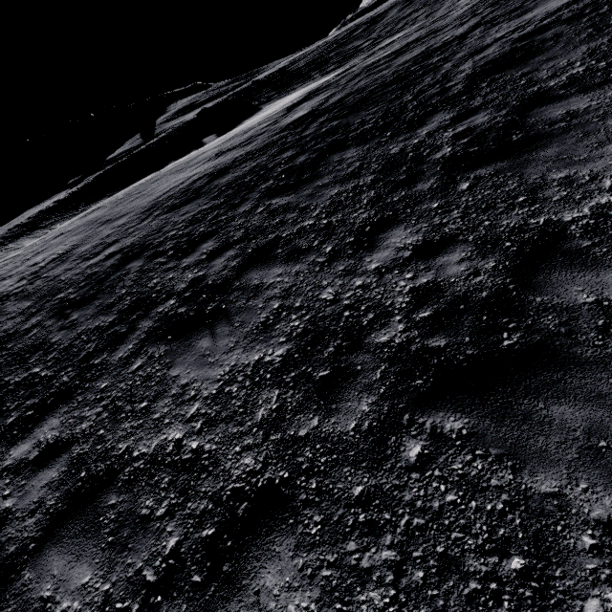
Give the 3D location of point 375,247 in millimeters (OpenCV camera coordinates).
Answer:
(1043, -885, 4605)

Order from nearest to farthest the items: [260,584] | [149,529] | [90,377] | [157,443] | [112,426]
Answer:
[260,584] → [149,529] → [157,443] → [112,426] → [90,377]

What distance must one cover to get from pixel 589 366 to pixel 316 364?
97.5 inches

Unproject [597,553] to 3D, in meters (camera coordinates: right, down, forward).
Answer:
(1.81, 1.53, 1.90)

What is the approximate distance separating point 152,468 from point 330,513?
2098 millimetres

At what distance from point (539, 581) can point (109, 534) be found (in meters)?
3.65

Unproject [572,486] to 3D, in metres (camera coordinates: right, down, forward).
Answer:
(1.86, 1.26, 2.13)

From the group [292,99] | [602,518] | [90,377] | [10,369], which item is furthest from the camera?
[292,99]

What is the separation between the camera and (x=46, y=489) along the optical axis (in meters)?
3.72

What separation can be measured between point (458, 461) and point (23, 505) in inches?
193

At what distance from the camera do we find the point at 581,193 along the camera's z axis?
385 cm

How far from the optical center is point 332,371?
3.42m

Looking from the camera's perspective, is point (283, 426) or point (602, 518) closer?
point (602, 518)

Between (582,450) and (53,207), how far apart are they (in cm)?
2924

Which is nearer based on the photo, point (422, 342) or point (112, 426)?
point (422, 342)

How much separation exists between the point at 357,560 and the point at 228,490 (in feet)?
4.34

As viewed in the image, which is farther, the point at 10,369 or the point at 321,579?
the point at 10,369

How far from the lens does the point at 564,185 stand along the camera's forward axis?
405cm

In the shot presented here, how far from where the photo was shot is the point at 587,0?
25.6 ft

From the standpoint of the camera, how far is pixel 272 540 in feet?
8.33

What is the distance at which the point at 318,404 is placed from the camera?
10.5ft

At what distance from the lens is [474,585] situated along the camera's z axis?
6.51 ft

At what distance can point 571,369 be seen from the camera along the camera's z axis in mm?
2605
